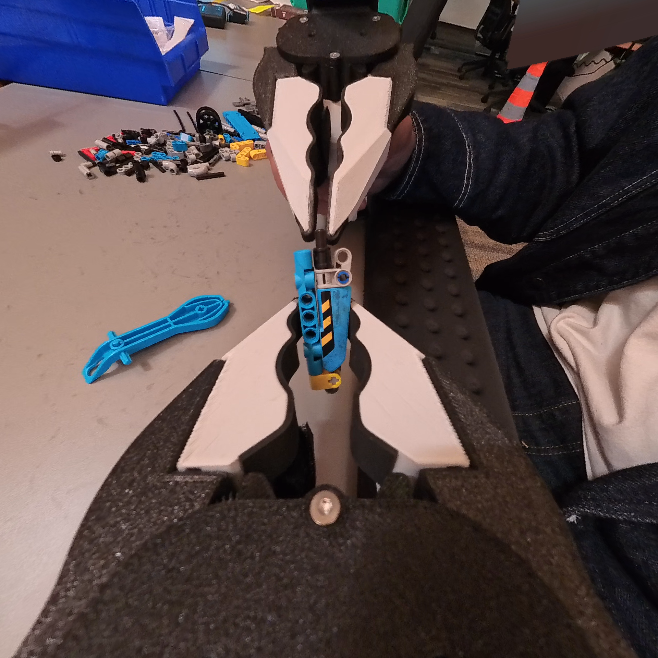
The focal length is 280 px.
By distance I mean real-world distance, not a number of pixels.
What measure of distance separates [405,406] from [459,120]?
1.000ft

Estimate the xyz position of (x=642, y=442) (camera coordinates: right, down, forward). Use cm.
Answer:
(22.8, 8.3, 20.0)

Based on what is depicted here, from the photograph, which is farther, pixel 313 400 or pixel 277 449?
pixel 313 400

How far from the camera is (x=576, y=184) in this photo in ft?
0.955

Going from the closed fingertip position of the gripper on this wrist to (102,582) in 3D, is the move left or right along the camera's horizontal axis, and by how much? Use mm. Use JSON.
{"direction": "left", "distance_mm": 37}

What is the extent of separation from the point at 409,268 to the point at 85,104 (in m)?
0.488

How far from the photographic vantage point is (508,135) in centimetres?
27.6

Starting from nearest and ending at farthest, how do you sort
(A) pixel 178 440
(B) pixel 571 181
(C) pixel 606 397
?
(A) pixel 178 440 < (C) pixel 606 397 < (B) pixel 571 181

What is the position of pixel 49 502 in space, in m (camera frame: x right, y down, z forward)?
(-0.138, 0.086, 0.137)

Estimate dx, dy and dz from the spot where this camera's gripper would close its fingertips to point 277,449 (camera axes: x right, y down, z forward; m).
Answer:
(-0.013, 0.044, -0.084)

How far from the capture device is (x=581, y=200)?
24.9 cm

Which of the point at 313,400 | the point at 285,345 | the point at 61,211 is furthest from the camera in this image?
the point at 61,211

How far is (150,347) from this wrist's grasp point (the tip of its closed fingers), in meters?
0.131

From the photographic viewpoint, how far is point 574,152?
0.280 m

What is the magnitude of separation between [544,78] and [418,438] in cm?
386.1

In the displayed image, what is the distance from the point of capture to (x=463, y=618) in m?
0.040

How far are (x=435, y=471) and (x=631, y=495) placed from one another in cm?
18.4

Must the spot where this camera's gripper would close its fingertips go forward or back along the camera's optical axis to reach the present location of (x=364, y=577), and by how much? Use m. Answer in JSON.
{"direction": "back", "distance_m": 0.109}

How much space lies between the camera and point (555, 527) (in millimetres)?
53

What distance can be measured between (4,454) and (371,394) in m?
0.199

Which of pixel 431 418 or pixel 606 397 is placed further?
pixel 606 397

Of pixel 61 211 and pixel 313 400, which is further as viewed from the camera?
pixel 61 211

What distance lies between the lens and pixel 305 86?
0.151 m

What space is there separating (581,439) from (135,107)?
25.80 inches

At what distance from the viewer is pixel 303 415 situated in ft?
0.581

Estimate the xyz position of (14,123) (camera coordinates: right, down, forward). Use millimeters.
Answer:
(-367, -240, 322)

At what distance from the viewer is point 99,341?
7.36 inches
